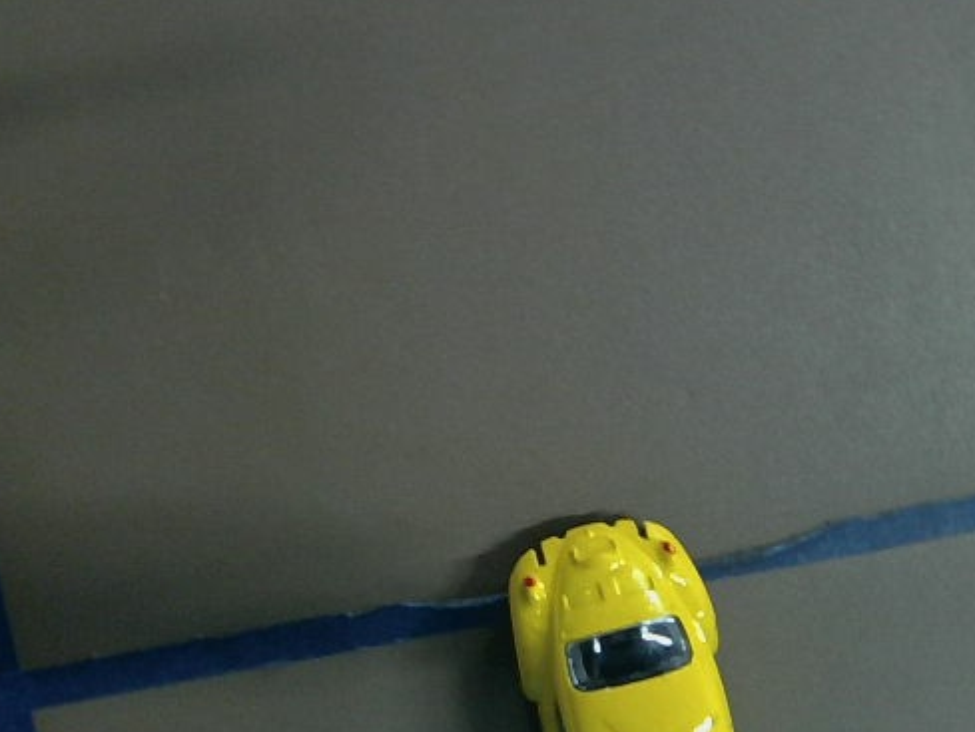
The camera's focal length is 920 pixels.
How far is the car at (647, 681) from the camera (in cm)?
20.4
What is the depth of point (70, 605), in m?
0.22
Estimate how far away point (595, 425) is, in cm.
22.4
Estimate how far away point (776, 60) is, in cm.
21.9
